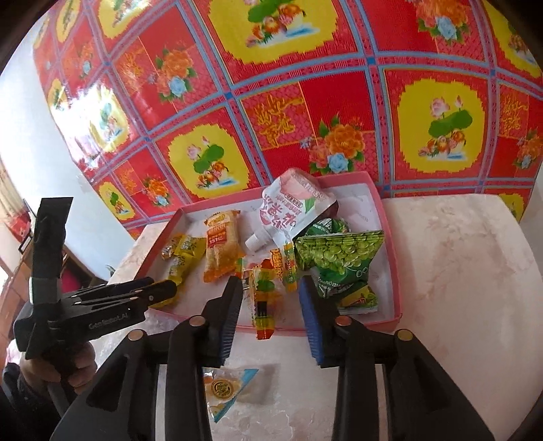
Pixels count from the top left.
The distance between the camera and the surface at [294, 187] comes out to 213 millimetres.
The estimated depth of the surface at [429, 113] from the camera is 138 millimetres.
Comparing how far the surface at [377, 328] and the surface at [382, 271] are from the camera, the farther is the surface at [382, 271].
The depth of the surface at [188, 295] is 212 millimetres.
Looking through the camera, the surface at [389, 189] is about 219 millimetres away.
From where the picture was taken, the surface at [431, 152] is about 166 millimetres away.
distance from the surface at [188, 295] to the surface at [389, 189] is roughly 264 millimetres
